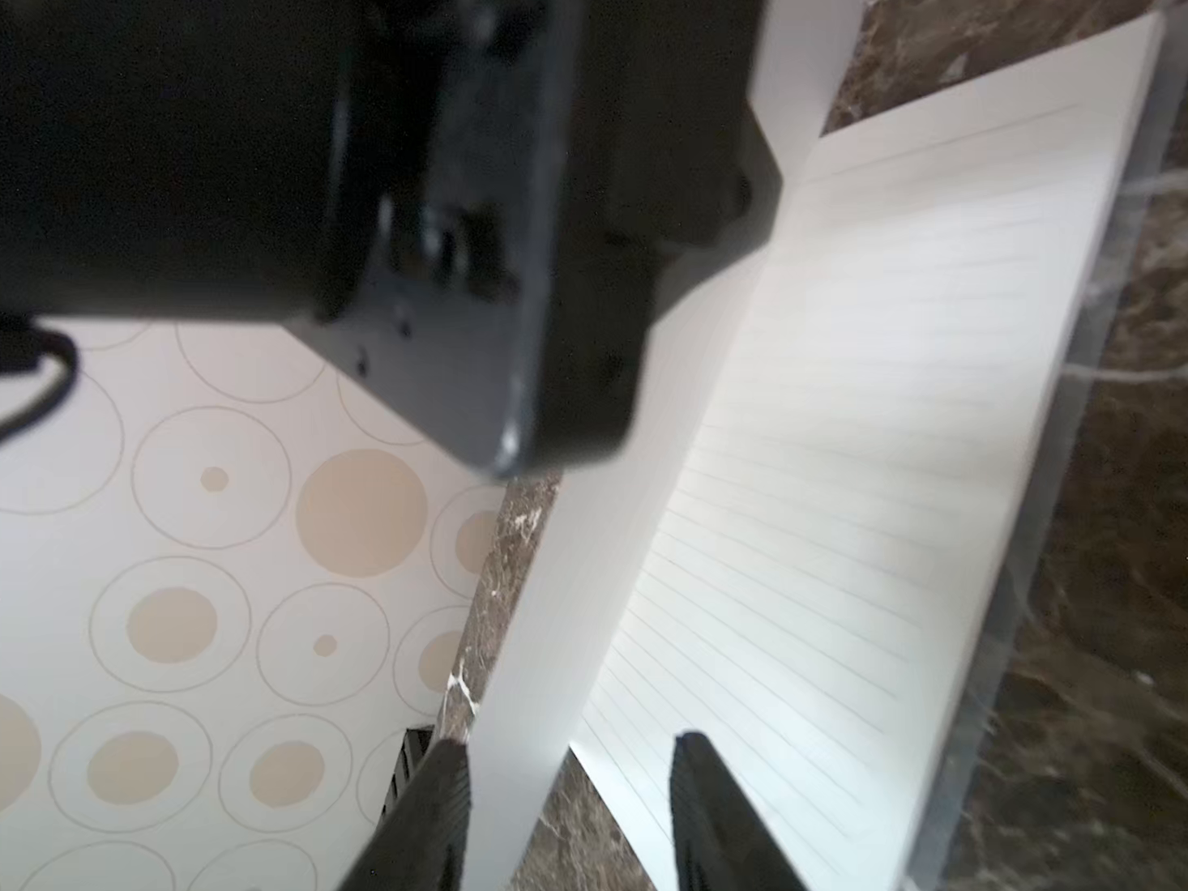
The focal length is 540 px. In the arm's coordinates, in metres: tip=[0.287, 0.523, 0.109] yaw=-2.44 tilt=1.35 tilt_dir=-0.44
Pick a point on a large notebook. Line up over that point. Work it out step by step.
Large notebook: at (796, 634)
Where the gripper would land: (905, 794)
Gap right in the image ≈ -0.020 m
Gap up in the image ≈ 0.041 m
Image right, in the arm's axes = (cos(yaw), sin(yaw)) = (cos(-2.44), sin(-2.44)) = (-0.764, -0.645)
Image up, in the arm's axes = (-sin(yaw), cos(yaw)) = (0.645, -0.764)
Move = gap right · image right + gap up · image up = -0.020 · (-0.764, -0.645) + 0.041 · (0.645, -0.764) = (0.042, -0.018) m
Target = tip + move = (0.287, 0.523) + (0.042, -0.018) = (0.329, 0.505) m
Distance to move = √(0.042² + (-0.018)²) = 0.046 m
Lined up to begin with (within 0.02 m)? 0.046 ≥ 0.02, so no
